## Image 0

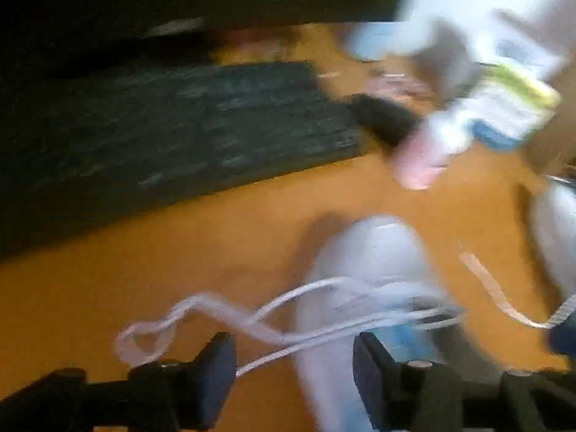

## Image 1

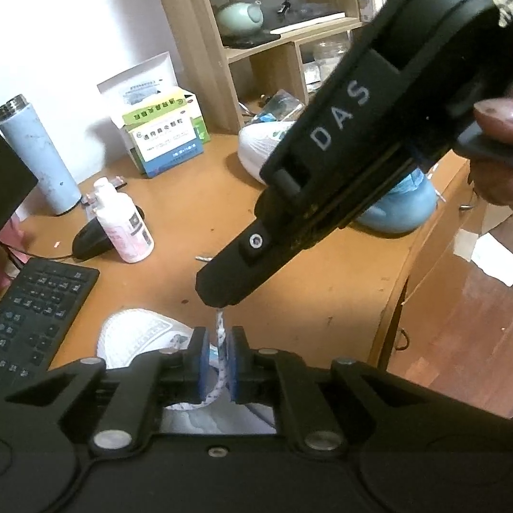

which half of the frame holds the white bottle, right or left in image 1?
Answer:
Left
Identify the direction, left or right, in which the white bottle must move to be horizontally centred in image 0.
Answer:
Left
